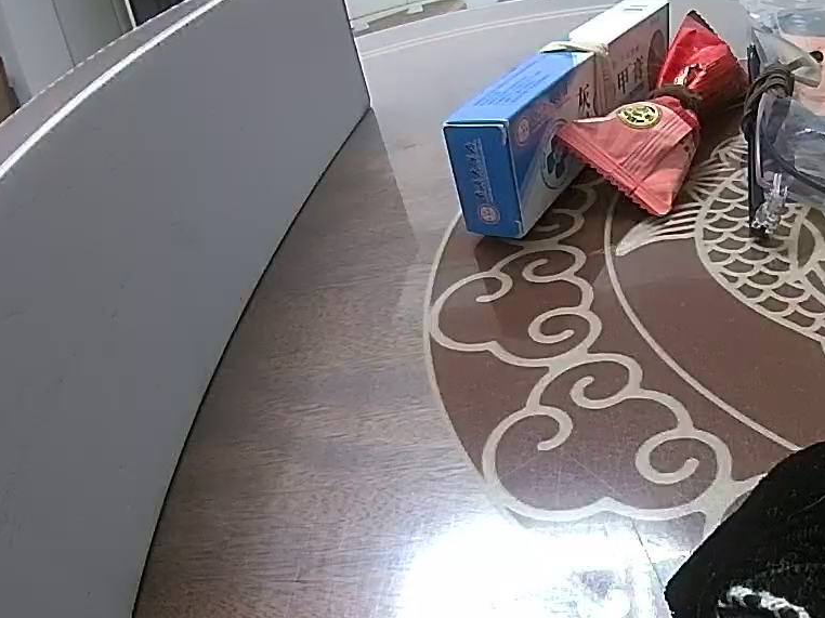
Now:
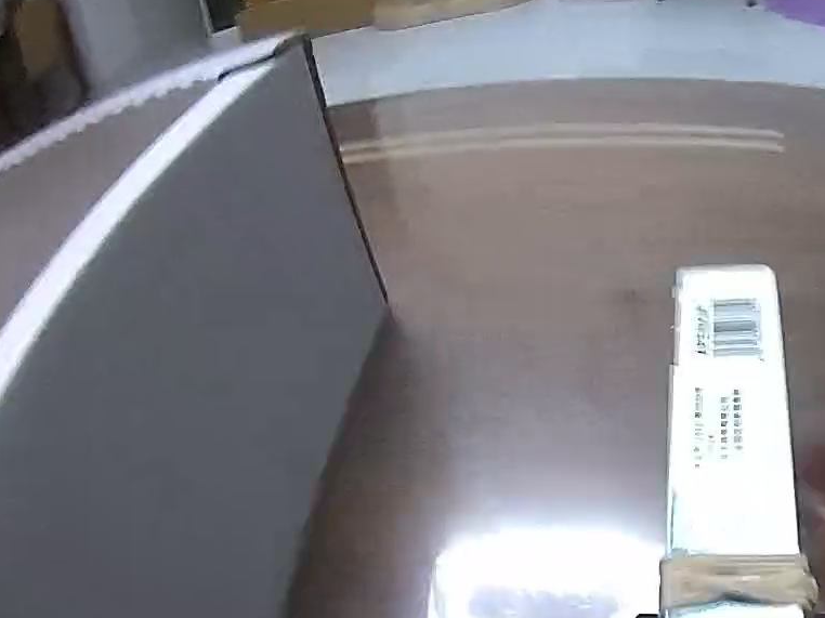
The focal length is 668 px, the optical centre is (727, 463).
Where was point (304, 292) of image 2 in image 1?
[333, 59]
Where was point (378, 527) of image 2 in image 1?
[368, 163]
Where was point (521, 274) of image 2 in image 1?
[456, 76]
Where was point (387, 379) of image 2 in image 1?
[375, 123]
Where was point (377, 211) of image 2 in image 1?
[361, 79]
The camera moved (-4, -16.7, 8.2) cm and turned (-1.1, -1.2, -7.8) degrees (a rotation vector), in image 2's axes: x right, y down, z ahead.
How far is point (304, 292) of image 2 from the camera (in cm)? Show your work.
In image 1: (333, 59)
Lens distortion: too large to triangulate
Depth by eye ≈ 14.0 cm
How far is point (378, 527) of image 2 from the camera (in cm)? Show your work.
In image 1: (368, 163)
Lens distortion: too large to triangulate
Depth by eye ≈ 15.1 cm
